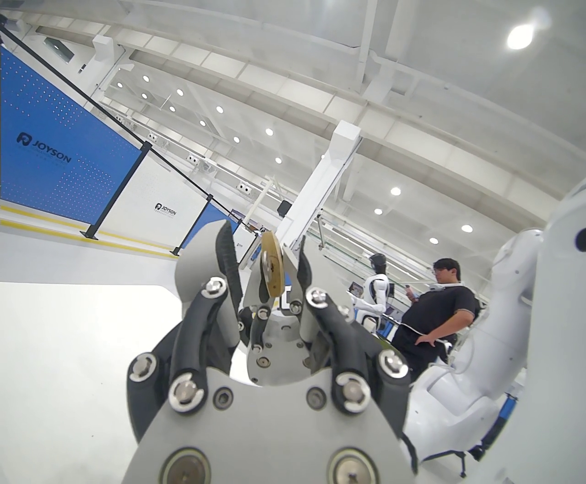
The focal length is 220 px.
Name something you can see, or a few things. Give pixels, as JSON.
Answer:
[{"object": "key", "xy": [272, 271]}]

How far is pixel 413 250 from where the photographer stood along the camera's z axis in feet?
19.885

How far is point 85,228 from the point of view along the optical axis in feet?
7.044

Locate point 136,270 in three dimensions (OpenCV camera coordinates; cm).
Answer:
(-144.7, 26.4, 221.0)

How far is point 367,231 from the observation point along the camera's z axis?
627.9 cm

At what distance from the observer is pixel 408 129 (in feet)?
11.704

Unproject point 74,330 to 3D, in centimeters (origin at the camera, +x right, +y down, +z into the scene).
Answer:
(-35.6, 15.1, 36.2)

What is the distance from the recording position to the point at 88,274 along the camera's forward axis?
5.289 ft

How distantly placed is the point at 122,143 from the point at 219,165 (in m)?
5.206

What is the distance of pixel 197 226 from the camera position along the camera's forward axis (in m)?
3.764

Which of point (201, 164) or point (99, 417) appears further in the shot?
point (201, 164)

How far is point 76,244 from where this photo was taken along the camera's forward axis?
1.876 meters

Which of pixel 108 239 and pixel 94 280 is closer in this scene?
pixel 94 280

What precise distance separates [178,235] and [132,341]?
10.936ft

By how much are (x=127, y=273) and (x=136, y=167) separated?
1.137m

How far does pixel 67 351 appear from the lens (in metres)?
0.318

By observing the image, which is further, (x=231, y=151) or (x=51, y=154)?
(x=231, y=151)

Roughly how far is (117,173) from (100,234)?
718 millimetres
